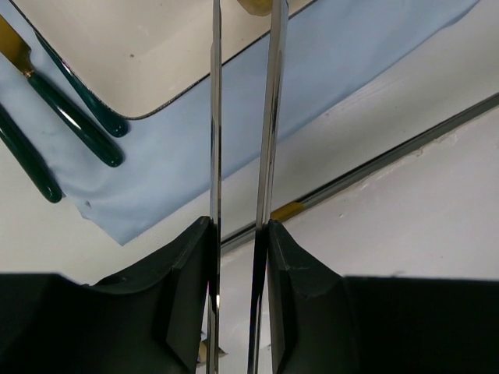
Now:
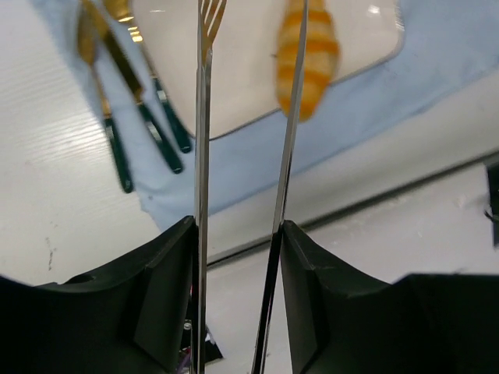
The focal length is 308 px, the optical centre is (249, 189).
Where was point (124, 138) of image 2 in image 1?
[24, 128]
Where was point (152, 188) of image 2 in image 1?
[87, 190]
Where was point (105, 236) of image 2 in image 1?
[46, 256]
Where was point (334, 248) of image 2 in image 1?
[342, 222]
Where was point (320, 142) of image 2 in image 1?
[311, 91]
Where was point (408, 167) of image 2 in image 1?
[435, 105]
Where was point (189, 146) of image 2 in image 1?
[121, 127]
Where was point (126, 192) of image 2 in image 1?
[53, 200]
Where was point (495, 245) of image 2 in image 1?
out of view
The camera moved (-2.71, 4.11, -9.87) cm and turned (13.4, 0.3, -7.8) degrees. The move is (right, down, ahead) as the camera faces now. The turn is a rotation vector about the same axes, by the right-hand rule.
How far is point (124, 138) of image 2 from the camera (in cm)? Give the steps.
Same point in image 1: (24, 128)
Lens distortion: small
Corrected for the turn = (24, 128) rotated by (-13.4, -0.3, 7.8) degrees = (33, 171)
Parallax in x = 33 - 124 = -91 px
Pixels from centre = 33 - 249 = -216 px
Depth = (focal length * move right - pixels from centre * move ahead) / parallax = (308 * (-2.71) - (-216) * (-9.87)) / (-91) = (-834.68 - 2131.92) / (-91) = -2966.6 / (-91) = 32.6 cm
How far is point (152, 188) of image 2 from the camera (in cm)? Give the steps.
Same point in image 1: (87, 190)
Lens distortion: small
Corrected for the turn = (87, 190) rotated by (-13.4, -0.3, 7.8) degrees = (78, 240)
Parallax in x = 78 - 152 = -74 px
Pixels from centre = 78 - 249 = -171 px
Depth = (focal length * move right - pixels from centre * move ahead) / parallax = (308 * (-2.71) - (-171) * (-9.87)) / (-74) = (-834.68 - 1687.77) / (-74) = -2522.45 / (-74) = 34.1 cm
